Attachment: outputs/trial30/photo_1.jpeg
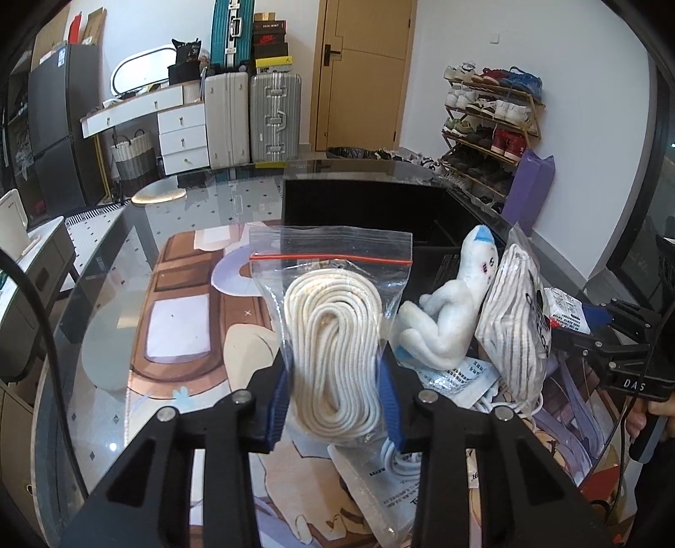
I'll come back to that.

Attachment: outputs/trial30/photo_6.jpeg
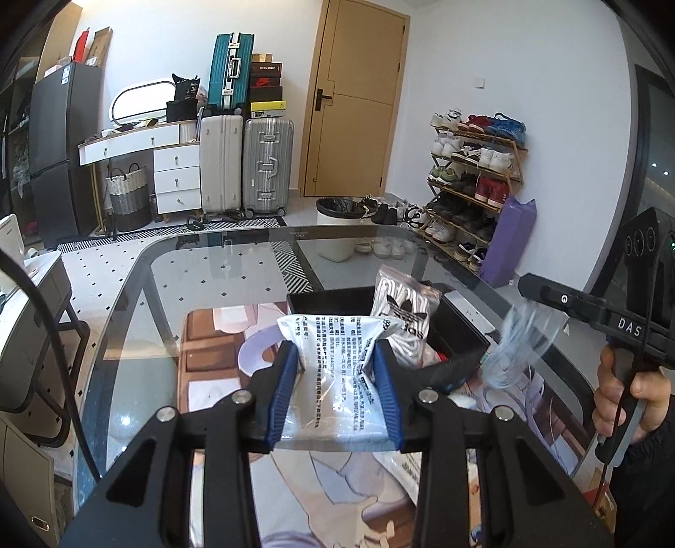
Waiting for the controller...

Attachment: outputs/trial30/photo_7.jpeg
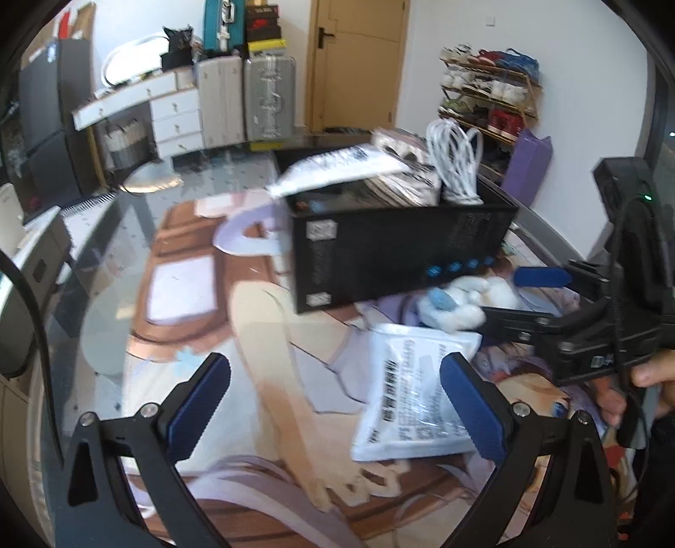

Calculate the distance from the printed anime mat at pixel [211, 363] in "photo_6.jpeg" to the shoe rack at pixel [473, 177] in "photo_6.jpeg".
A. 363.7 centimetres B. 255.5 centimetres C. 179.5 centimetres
C

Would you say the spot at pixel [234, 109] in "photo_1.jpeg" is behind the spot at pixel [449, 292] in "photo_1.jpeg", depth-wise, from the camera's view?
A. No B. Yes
B

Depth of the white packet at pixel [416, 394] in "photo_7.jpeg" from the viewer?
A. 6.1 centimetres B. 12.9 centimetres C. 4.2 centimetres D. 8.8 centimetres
B

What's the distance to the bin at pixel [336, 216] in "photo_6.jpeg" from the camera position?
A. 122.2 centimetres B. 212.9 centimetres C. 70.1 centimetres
A

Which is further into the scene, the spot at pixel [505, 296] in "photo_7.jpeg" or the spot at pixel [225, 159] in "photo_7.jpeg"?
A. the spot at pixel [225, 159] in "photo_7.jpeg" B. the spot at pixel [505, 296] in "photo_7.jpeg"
A

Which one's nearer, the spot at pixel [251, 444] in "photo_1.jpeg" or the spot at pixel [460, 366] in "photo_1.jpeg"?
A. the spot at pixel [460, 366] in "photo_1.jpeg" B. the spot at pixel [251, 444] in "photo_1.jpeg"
B

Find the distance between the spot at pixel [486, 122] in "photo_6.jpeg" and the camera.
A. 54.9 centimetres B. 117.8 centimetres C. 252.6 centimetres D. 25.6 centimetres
B

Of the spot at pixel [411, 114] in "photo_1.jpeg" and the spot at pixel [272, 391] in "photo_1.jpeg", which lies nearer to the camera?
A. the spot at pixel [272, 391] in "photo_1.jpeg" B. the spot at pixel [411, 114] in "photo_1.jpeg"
A

